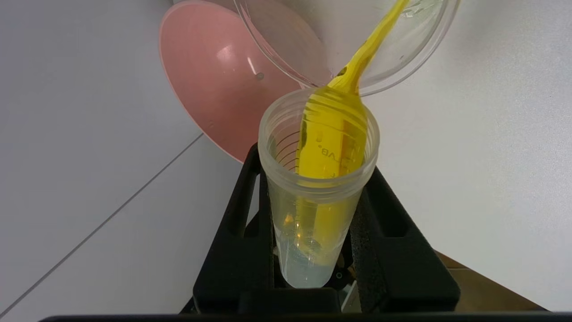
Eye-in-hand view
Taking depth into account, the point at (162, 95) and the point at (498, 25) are 31.3 cm apart.
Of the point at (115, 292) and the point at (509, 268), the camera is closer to the point at (509, 268).
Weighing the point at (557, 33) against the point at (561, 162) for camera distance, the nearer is the point at (557, 33).
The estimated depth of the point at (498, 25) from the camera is 16.2 cm.
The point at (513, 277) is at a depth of 29.1 cm.
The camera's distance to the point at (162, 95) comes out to 33.4 cm.
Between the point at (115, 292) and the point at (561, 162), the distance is 49.5 cm.
